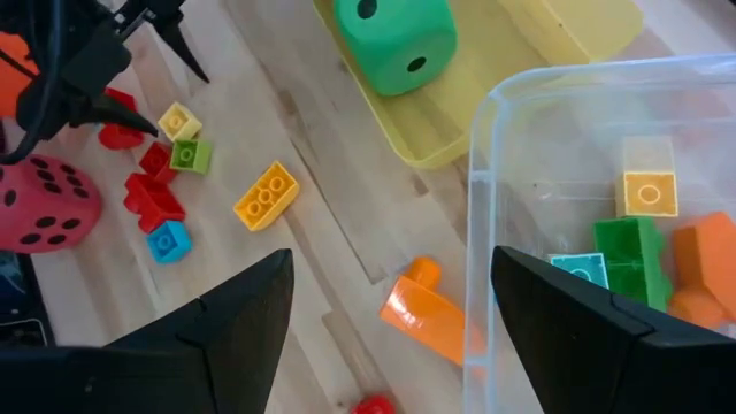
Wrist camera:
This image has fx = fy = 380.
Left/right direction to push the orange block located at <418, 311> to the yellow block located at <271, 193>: left.
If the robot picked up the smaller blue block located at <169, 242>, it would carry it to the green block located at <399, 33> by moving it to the right in the frame.
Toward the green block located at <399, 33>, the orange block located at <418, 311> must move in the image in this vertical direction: up.
